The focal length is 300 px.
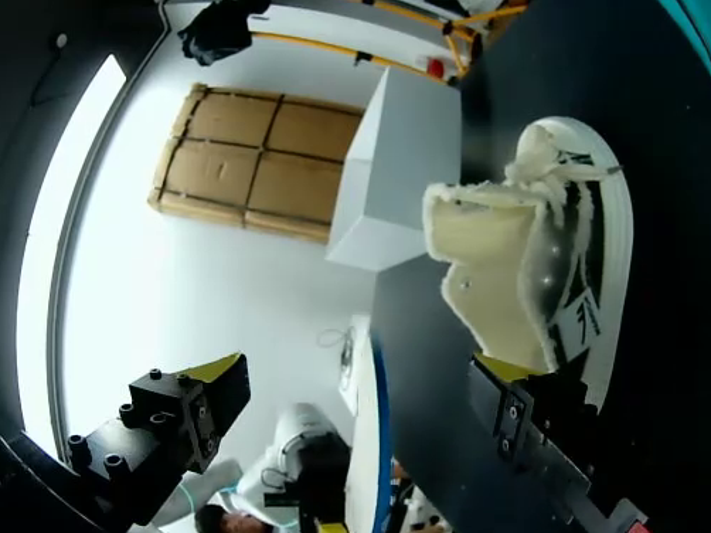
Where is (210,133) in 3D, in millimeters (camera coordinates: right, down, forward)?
(-830, -744, 1437)

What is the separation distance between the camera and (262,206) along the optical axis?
4.724 feet

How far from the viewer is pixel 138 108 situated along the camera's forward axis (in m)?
1.46

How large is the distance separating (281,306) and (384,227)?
123.6cm

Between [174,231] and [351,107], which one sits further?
[351,107]

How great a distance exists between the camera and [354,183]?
77.0 cm

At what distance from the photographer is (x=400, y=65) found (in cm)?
127.6

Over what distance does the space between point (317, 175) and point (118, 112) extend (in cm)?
163.1

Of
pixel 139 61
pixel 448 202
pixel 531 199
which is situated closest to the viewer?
pixel 531 199

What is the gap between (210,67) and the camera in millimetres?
1576

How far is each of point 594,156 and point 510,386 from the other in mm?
176

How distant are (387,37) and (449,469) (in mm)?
2312

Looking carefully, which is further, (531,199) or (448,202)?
(448,202)

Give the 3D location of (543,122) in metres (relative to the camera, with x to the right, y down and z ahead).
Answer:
(0.146, -0.110, 0.179)

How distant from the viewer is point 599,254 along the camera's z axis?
0.458 feet

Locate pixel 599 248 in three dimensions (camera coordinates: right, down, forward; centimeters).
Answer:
(15.2, -0.9, 14.0)

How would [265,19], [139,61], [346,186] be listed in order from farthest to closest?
[139,61], [265,19], [346,186]

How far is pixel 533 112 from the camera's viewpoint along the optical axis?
0.865 feet

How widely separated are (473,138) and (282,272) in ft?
4.29

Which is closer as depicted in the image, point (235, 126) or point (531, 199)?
point (531, 199)

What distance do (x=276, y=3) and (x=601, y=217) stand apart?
2.32 metres

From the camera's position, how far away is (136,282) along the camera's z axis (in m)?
1.37

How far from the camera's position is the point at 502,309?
19.7 cm
